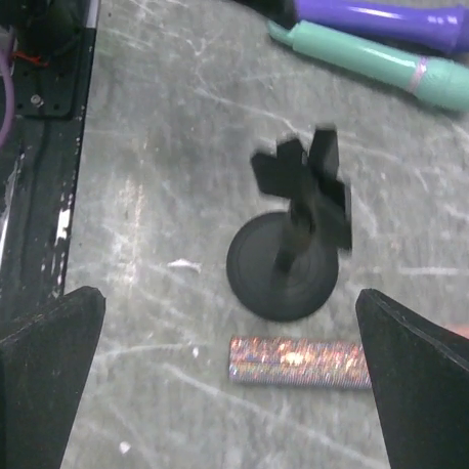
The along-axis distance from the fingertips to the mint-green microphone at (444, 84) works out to 33.4 centimetres.
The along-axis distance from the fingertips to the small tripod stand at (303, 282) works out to 16.5 centimetres.
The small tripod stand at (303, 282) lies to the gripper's right.
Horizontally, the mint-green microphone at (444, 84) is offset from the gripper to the right.
